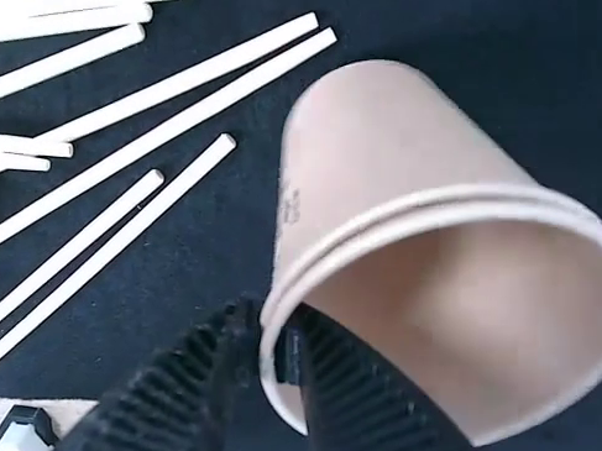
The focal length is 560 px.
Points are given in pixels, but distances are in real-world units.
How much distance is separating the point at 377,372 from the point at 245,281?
11.8 cm

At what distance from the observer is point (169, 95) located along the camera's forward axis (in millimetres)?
186

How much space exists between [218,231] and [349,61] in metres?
0.077

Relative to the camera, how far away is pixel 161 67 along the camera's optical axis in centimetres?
18.3

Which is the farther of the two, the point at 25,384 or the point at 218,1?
the point at 25,384

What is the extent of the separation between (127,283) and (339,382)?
138mm

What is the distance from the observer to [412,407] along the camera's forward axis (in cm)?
9.7

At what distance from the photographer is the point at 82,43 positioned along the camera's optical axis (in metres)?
0.181

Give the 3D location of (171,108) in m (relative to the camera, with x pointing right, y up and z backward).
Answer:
(-0.044, 0.039, -0.189)

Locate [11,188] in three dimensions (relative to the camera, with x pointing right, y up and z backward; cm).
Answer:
(-10.5, 1.3, -20.3)

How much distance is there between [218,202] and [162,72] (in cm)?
4.8

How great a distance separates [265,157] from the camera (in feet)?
0.641

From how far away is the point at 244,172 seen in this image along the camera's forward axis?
0.198 m

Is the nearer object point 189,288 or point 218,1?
point 218,1

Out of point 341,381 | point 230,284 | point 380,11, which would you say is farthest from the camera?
point 230,284

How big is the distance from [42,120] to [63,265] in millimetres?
56

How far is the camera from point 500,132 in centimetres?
19.0

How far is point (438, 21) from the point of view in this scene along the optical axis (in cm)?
17.4

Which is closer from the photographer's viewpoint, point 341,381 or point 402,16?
point 341,381

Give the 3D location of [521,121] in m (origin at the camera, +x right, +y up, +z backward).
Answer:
(0.073, 0.034, -0.188)

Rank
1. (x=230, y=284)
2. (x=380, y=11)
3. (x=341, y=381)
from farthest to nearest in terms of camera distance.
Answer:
(x=230, y=284) > (x=380, y=11) > (x=341, y=381)

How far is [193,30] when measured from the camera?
177 mm

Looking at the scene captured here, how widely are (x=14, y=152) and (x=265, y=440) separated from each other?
175 mm
